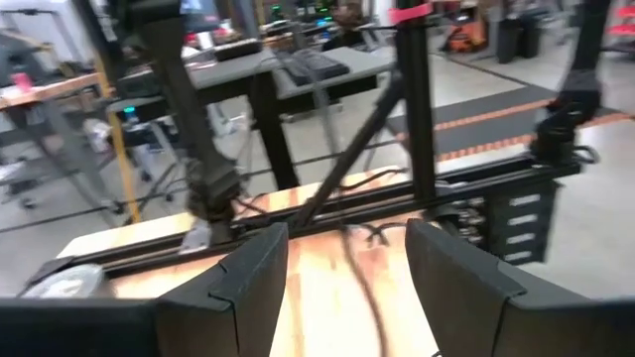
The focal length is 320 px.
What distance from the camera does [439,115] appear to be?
284.6cm

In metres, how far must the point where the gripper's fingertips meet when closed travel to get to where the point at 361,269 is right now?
0.388

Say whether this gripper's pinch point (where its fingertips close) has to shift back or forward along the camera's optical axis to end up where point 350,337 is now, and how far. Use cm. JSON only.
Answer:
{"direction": "forward", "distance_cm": 27.7}

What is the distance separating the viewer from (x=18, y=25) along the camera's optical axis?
3.180 metres

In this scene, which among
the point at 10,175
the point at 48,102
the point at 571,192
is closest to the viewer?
the point at 571,192

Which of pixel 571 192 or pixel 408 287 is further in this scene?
pixel 571 192

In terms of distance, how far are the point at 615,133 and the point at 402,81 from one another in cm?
236.4

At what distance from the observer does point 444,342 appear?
81 millimetres

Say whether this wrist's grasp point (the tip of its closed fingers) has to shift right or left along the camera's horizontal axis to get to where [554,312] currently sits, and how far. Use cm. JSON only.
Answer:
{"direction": "right", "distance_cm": 2.6}

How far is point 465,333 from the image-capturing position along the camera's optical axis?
72 millimetres

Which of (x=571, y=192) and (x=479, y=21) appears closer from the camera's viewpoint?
(x=571, y=192)

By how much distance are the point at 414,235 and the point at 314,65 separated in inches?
37.61

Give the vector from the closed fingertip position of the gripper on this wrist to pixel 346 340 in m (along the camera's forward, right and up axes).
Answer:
(0.274, 0.022, -0.172)

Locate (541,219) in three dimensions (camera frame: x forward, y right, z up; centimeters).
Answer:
(58.2, 40.4, -7.0)

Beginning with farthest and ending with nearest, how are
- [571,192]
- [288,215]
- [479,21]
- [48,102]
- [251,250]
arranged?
[479,21] → [48,102] → [571,192] → [288,215] → [251,250]

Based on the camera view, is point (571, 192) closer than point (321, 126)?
Yes

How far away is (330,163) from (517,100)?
1.752 meters

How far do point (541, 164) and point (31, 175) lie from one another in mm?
3465

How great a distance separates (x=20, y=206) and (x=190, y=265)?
350.4 centimetres

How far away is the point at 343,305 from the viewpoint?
0.428 m

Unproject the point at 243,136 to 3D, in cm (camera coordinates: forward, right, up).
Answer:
(282.4, -67.2, 39.7)

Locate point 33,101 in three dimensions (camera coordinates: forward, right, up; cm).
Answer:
(208.9, -188.4, 52.5)

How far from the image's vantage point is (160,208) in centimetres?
234.0

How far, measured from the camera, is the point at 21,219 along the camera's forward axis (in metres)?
2.718

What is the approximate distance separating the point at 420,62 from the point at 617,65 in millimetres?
3773

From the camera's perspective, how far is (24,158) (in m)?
2.847

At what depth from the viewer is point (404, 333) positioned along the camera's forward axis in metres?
0.376
